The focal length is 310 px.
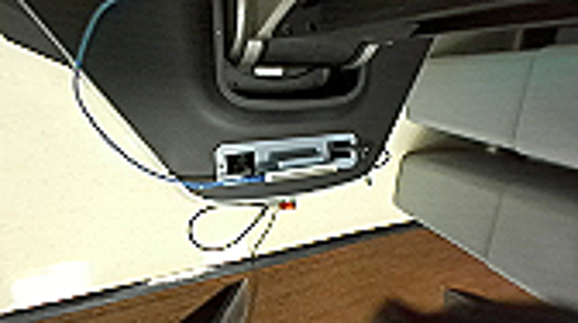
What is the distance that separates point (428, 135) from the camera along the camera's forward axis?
1.072 m

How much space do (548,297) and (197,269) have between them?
2.790 ft

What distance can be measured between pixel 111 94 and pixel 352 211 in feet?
2.747

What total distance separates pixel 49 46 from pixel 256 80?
0.822 feet

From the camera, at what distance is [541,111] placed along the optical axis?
0.683 metres

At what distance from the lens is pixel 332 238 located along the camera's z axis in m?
1.038

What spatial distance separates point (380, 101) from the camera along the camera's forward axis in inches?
20.57

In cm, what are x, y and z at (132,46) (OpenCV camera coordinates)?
(-17.6, -13.0, 35.1)

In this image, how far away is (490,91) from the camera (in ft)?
2.525

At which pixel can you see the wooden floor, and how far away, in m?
[345,276], 1.055 m

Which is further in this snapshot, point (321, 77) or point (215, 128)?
point (321, 77)

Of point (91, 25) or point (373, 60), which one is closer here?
point (91, 25)

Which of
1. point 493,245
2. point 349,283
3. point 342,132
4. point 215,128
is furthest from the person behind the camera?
point 349,283

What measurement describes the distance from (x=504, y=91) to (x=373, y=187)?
1.515ft

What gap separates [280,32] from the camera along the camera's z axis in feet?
0.991

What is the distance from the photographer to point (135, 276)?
2.584 feet

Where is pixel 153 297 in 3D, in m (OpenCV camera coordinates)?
(-0.343, 0.344, 0.788)

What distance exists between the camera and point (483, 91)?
0.783m
